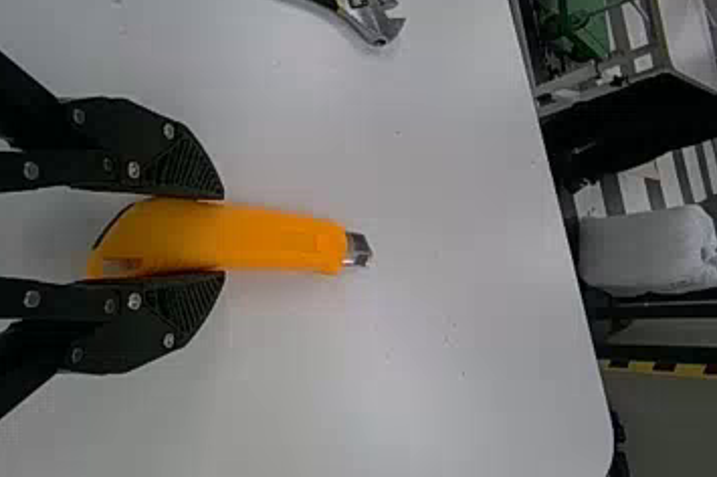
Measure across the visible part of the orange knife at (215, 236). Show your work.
True span ≈ 13.1 cm
Endpoints: (99, 239), (355, 234)
Span in pixels = √((355 − 99)² + (239 − 234)²) = 256 px
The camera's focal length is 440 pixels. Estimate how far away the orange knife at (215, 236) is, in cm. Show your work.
Depth = focal length × true span ÷ span in pixels = 440 × 13.1 ÷ 256 = 22.5 cm
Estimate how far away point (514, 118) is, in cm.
42.2
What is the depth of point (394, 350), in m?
0.277
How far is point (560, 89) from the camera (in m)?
1.320
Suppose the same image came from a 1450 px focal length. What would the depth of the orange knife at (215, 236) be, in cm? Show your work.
Depth = focal length × true span ÷ span in pixels = 1450 × 13.1 ÷ 256 = 74.2 cm
